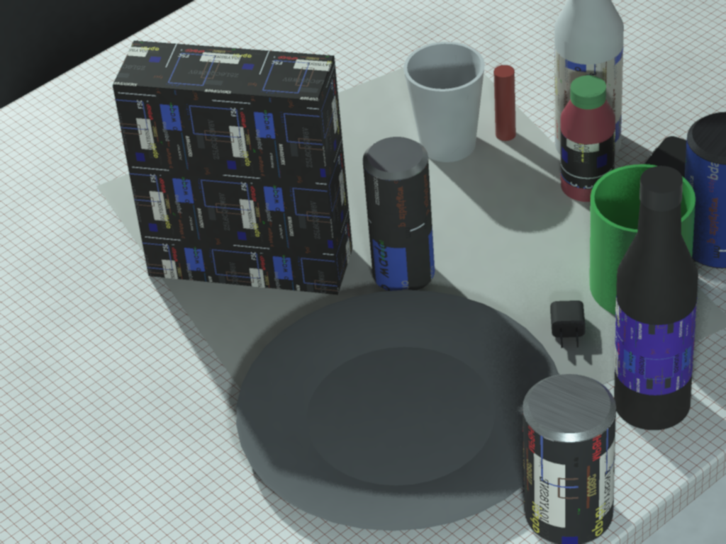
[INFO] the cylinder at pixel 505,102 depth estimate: 1.84 metres
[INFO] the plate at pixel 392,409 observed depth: 1.63 metres
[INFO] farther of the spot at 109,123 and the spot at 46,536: the spot at 109,123
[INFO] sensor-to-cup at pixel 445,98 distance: 1.79 metres
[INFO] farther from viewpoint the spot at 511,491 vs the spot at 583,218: the spot at 583,218
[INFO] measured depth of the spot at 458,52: 1.84 metres
